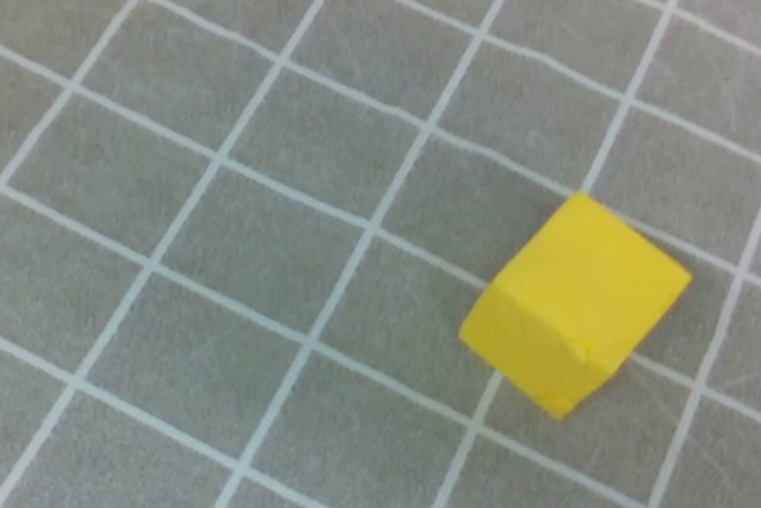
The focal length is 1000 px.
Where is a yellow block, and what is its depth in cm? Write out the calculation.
Pixel: (574, 302)
Edge pixels: (509, 378), (632, 232)
Size in pixels = sqrt((632 - 509)^2 + (378 - 232)^2) = 191 px
Physical size: about 4.7 cm
Depth = focal length * physical size / size in pixels = 1000 * 4.7 / 191 = 24.6 cm
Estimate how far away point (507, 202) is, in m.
0.290
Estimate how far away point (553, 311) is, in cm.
23.8
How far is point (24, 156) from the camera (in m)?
0.285
